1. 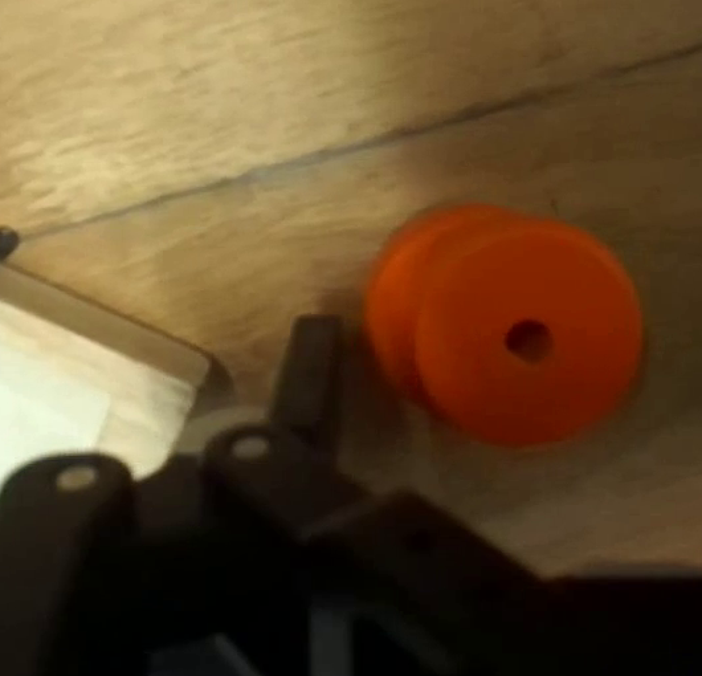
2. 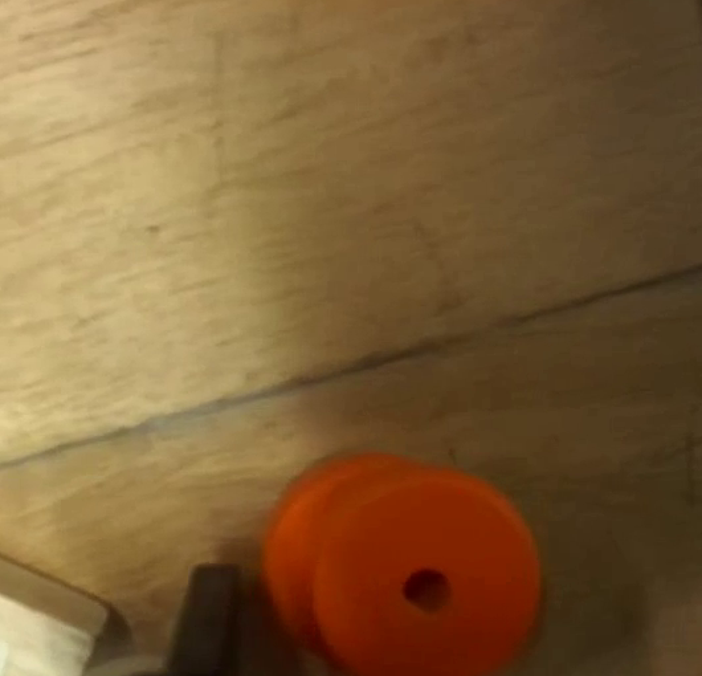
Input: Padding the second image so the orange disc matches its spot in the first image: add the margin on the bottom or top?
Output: Bottom.
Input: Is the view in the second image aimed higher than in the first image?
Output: Yes.
